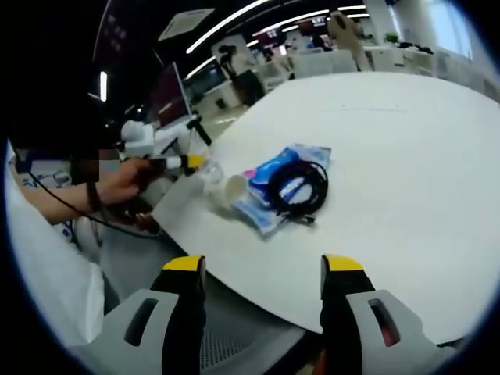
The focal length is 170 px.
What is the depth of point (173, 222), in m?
0.402
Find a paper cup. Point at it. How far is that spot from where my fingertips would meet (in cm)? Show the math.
Where the fingertips would meet: pixel (270, 251), depth ≈ 12.8 cm
Paper cup: pixel (224, 191), depth ≈ 30.0 cm
Ahead = object depth - fingertip depth = 30.0 - 12.8 = 17.2 cm
Right of the fingertips ≈ -7.1 cm
Down from the fingertips ≈ -4.0 cm
Straight-line distance = √(ahead² + right² + down²) = √(17.2² + (-7.1)² + (-4.0)²) = 19.0 cm
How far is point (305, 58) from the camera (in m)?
0.892
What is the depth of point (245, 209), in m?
0.291
